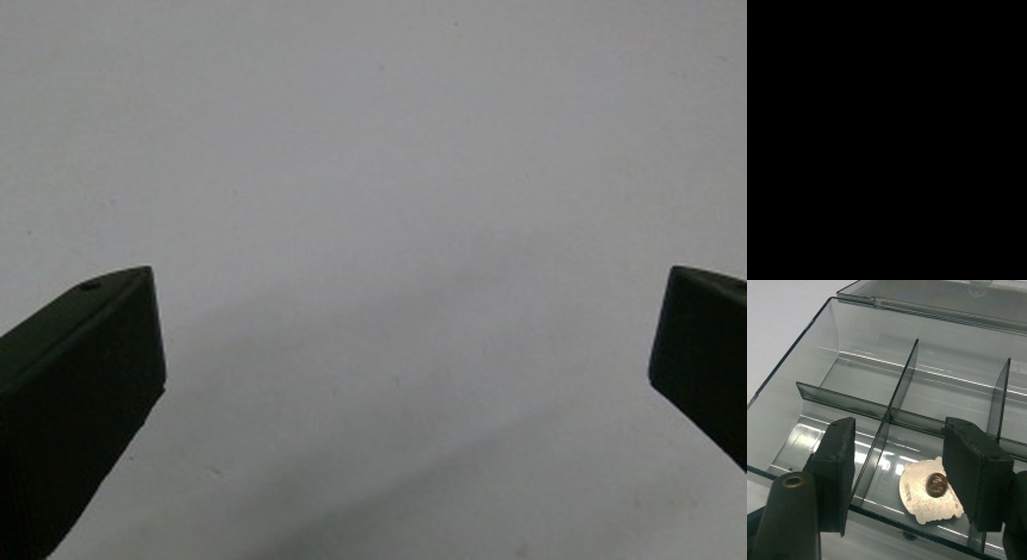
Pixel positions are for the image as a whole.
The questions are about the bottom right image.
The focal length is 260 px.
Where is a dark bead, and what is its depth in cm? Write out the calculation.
Location: (939, 484)
Edge pixels: (936, 473), (936, 497)
Size in pixels = 497 - 473 = 24 px
Actual size ~ 1.3 cm
Depth = focal length * actual size / size in pixels = 260 * 1.3 / 24 = 14.1 cm
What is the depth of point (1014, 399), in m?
0.175
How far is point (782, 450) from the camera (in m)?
0.160
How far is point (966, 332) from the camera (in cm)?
16.7
